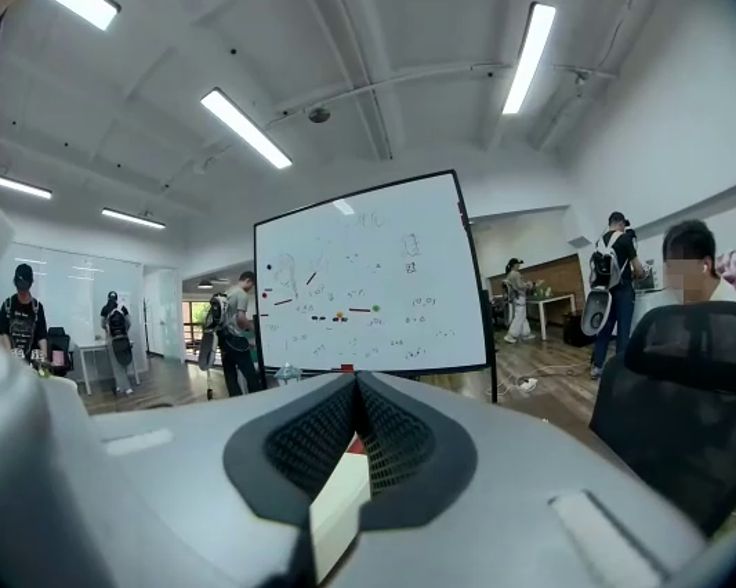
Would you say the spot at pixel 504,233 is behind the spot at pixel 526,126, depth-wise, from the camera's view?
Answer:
yes
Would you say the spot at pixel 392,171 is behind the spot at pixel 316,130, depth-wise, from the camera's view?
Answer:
yes
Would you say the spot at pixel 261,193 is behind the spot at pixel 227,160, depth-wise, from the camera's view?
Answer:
yes
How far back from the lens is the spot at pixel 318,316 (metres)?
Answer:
1.06 m
